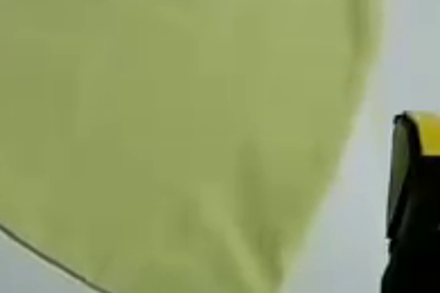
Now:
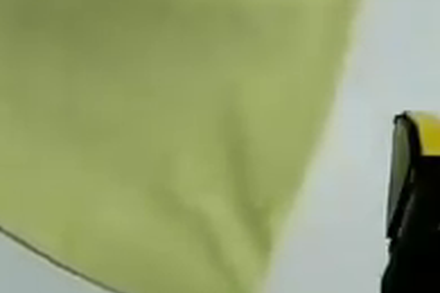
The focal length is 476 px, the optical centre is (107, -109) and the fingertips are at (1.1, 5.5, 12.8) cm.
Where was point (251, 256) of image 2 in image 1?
[262, 277]
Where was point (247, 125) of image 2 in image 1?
[260, 154]
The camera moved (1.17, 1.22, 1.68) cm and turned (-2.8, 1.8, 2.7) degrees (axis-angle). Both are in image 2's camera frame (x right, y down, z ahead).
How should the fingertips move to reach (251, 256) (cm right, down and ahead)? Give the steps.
Match in image 1: (262, 277)
Lens distortion: too large to triangulate
Estimated depth ≈ 14.1 cm
Right of the camera ≈ 5.7 cm
Down from the camera ≈ 14.5 cm
Offset = (right, down, depth) − fingertips = (5.7, 14.5, 14.1) − (1.1, 5.5, 12.8) = (4.6, 9.0, 1.3) cm
Would the fingertips close on that exact spot? no
